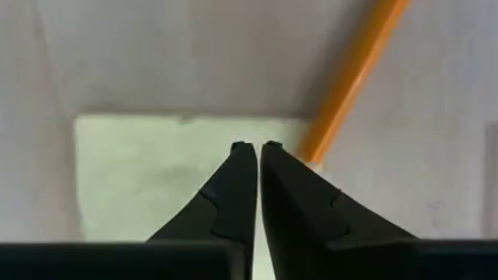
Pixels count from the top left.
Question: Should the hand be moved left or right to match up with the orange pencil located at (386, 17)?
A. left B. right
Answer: B

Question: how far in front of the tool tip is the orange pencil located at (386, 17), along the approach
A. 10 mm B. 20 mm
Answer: B

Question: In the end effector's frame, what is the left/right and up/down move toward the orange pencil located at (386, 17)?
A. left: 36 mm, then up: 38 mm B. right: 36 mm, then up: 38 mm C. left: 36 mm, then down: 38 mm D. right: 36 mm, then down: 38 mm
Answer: B

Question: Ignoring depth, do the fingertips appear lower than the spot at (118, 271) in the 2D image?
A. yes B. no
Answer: B

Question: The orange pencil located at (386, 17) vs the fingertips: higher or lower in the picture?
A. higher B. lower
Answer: A

